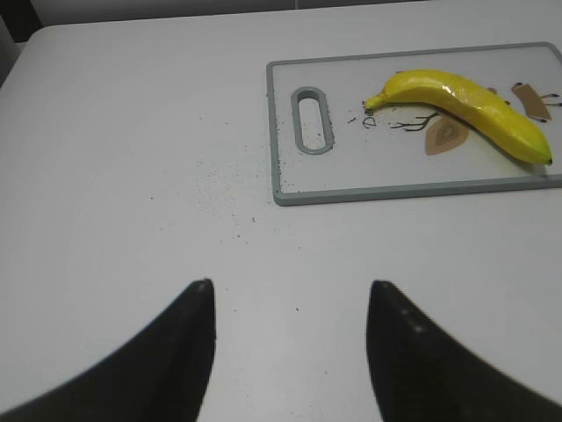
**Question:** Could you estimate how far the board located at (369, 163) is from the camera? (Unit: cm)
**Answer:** about 43.7 centimeters

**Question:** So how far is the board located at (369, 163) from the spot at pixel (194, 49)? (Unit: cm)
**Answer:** about 31.3 centimeters

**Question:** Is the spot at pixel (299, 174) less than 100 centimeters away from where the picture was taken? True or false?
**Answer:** true

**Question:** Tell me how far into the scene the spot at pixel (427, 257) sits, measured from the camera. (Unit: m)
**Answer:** about 0.369 meters

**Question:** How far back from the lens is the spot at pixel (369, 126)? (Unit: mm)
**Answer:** about 470 millimeters

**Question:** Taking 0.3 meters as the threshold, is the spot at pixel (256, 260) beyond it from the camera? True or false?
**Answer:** true

